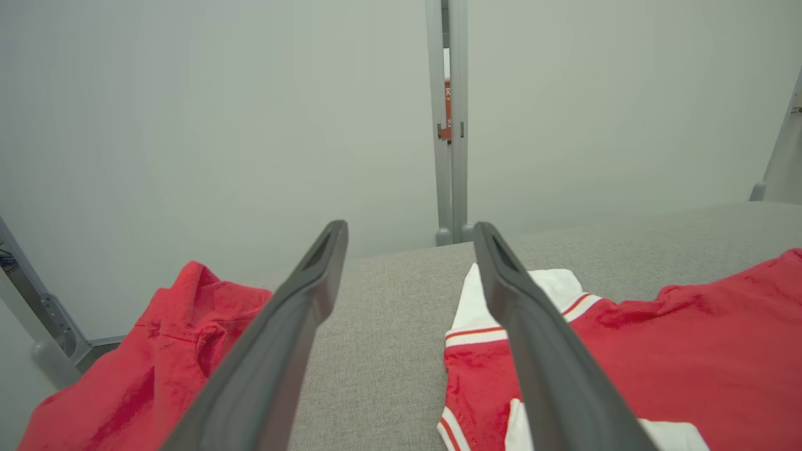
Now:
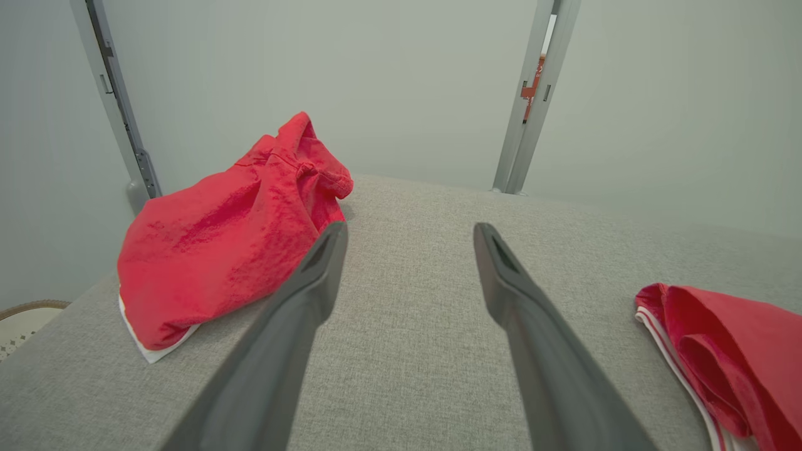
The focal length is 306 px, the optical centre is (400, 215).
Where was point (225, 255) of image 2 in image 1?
out of view
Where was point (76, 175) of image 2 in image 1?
out of view
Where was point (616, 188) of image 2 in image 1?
[550, 196]
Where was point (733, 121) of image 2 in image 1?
[629, 111]
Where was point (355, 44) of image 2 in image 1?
[259, 127]
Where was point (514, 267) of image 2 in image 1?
on the gripper
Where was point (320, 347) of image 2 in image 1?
out of view
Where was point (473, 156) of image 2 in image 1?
[410, 203]
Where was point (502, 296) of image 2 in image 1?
on the gripper
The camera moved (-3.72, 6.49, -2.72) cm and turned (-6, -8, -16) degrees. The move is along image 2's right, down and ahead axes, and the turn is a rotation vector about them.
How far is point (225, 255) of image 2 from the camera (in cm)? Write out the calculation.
In image 1: out of view, so can't triangulate
Depth by eye ≈ 23.8 cm
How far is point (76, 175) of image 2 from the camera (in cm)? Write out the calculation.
In image 1: out of view, so can't triangulate
Depth by eye ≈ 52.8 cm
